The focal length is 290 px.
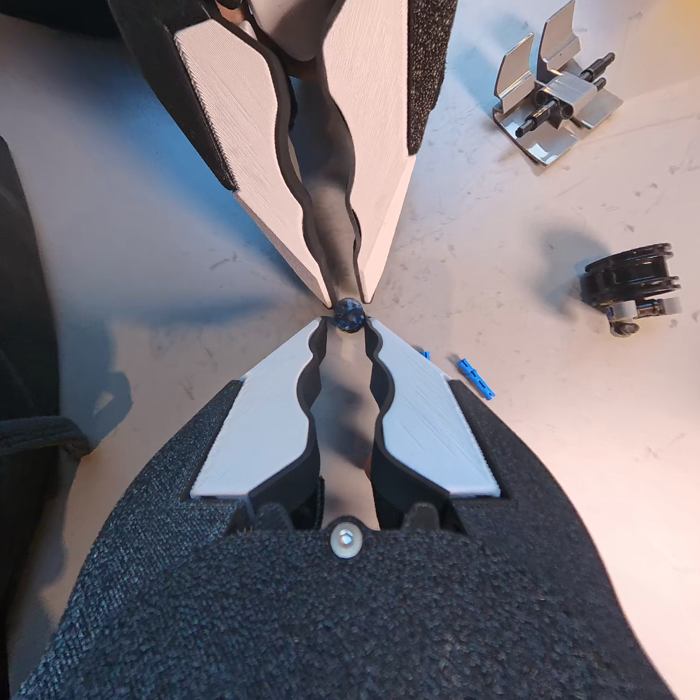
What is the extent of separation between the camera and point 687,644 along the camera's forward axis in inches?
5.59

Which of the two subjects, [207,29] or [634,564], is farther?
[634,564]

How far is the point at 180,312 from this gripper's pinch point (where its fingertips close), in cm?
9.2

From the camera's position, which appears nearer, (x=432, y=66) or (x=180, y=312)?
(x=432, y=66)

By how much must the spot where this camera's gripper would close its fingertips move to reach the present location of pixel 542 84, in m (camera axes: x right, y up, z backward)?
(0.100, 0.124, -0.001)

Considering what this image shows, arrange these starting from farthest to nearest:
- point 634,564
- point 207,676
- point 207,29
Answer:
point 634,564 → point 207,29 → point 207,676

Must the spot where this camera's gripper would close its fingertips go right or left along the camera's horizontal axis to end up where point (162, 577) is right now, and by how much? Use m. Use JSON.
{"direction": "left", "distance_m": 0.030}

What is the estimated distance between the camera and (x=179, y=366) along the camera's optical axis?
0.156m

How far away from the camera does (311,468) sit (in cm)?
7.2

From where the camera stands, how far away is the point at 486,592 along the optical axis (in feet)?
0.149

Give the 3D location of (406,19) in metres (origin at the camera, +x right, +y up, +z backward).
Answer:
(0.016, 0.090, -0.080)

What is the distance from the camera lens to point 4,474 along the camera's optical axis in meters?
0.132

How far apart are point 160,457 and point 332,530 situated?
1.80 inches

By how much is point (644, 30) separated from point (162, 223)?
29.0 centimetres

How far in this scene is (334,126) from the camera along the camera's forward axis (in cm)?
16.4

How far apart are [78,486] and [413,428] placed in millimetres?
181

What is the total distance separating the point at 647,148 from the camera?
16.0cm

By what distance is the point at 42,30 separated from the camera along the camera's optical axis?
17.0cm

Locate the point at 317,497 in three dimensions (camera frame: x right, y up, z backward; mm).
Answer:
(-17, -75, -149)

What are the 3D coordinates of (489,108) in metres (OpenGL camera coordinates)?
(0.078, 0.134, -0.163)

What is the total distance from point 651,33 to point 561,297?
160 mm

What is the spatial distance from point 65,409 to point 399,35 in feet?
0.706

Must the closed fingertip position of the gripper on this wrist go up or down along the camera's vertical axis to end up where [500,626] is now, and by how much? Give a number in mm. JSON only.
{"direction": "down", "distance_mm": 54}

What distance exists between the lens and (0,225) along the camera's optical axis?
0.463 feet

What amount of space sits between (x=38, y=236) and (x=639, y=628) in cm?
37.0

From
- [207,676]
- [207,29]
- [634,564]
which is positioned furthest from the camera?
[634,564]

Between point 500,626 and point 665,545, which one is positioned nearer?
point 500,626
